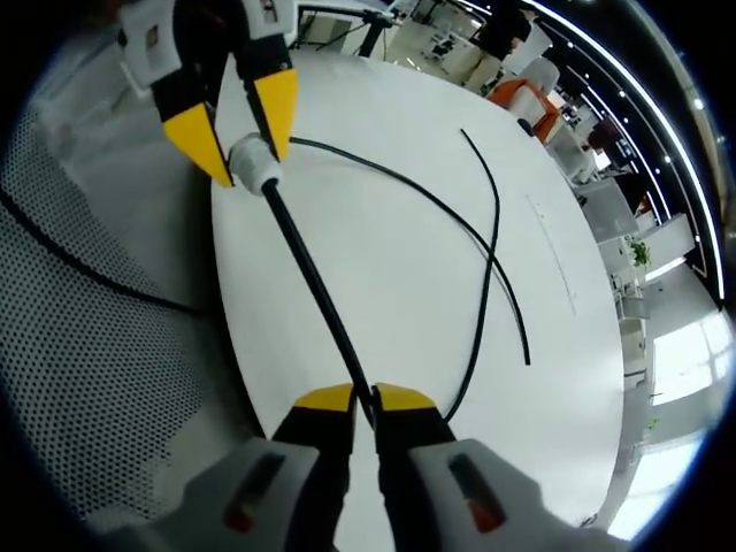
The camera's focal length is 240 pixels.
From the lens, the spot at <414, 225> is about 10 in away.
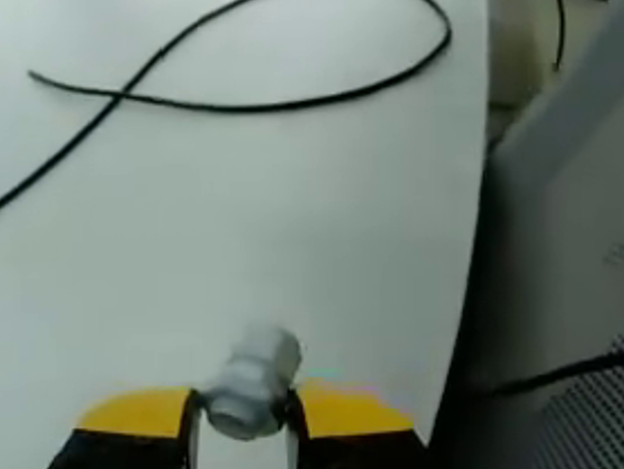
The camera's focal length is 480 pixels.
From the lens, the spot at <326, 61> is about 15 in away.
